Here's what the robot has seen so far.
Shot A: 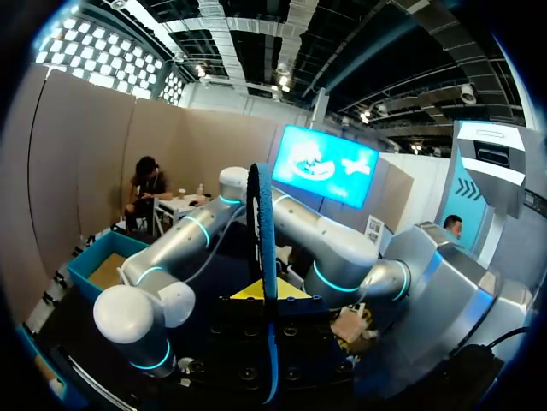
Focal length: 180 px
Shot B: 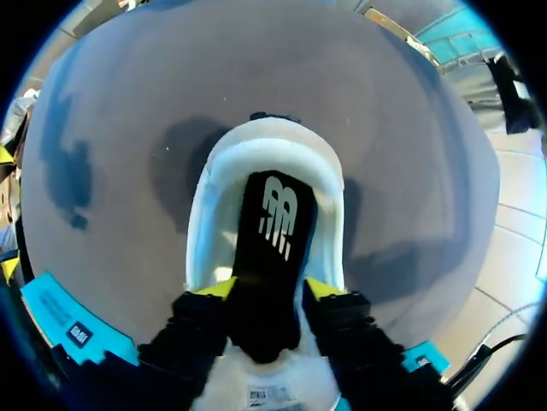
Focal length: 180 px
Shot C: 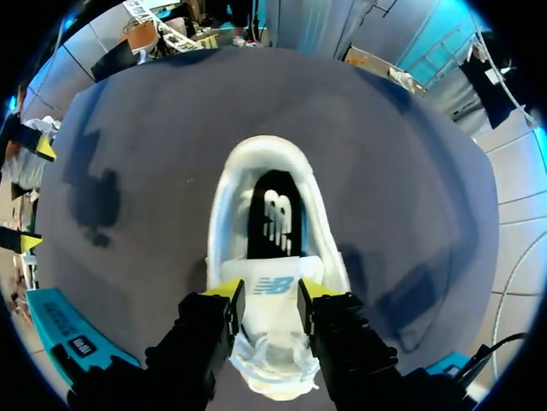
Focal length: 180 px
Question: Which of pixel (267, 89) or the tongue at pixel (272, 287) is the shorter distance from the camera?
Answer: the tongue at pixel (272, 287)

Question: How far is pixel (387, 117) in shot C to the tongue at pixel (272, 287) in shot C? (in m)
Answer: ~0.32 meters

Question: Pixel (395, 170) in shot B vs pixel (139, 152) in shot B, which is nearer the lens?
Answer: pixel (139, 152) in shot B

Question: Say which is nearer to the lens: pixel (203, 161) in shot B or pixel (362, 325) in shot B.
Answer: pixel (362, 325) in shot B

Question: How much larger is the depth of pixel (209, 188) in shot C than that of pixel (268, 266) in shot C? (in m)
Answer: ~0.11 meters

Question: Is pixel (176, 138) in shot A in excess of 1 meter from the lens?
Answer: yes

